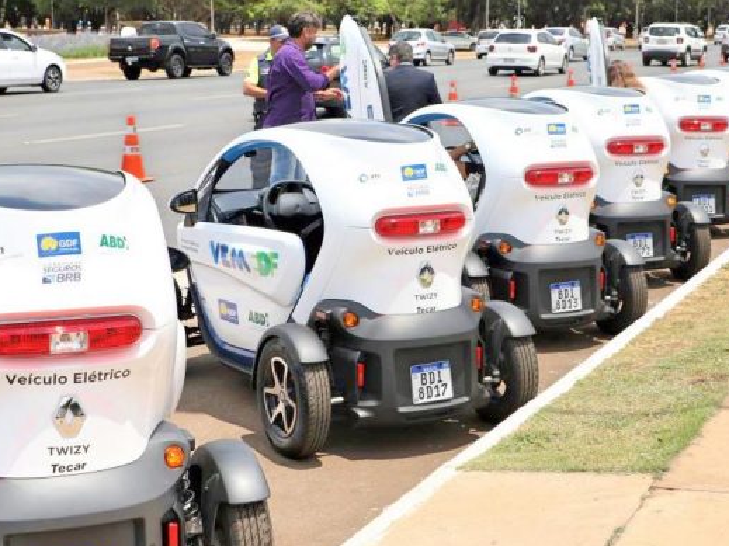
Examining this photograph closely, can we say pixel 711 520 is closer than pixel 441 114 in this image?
Yes

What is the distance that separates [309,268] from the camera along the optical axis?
25.3 ft

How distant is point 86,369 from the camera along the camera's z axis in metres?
4.51

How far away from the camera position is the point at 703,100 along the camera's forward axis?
1329cm

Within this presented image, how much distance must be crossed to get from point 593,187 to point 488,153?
706 millimetres

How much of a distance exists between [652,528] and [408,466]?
6.12 ft

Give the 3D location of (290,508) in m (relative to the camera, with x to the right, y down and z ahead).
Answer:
(-0.33, 1.04, 6.53)

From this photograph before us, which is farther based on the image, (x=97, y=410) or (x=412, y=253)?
(x=412, y=253)

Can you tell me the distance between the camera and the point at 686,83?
1343cm

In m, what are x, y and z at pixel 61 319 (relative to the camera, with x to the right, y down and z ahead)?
(-0.91, 0.14, 4.45)

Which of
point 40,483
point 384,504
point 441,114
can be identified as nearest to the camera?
point 40,483

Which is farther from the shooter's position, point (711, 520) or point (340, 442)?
point (340, 442)

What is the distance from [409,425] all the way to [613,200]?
371cm

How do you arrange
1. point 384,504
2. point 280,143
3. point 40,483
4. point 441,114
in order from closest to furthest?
point 40,483, point 384,504, point 280,143, point 441,114

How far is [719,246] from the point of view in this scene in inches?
548

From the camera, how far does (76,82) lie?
41.8 meters

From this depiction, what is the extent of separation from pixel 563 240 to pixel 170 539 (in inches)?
200

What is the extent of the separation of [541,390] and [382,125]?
188 centimetres

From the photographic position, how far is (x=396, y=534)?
18.8 feet

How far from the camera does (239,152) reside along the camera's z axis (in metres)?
8.45

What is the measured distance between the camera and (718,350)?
8.74 m

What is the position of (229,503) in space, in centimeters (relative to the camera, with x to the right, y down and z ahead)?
(-43, 74, 477)

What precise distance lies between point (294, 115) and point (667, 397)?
14.6ft
